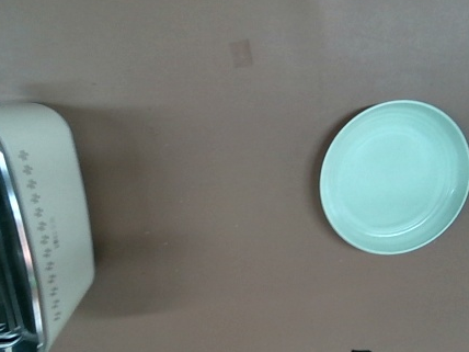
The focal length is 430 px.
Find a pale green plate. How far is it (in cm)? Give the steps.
Pixel: (398, 166)
Edges: (339, 234), (452, 120)
Size in pixels = √((452 − 339)² + (234 − 120)²) = 161 px
True size ≈ 19.9 cm
Distance from the camera = focal length × true size / size in pixels = 430 × 19.9 / 161 = 53.1 cm
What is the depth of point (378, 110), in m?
0.519
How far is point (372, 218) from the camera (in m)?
0.561
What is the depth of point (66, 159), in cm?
46.3
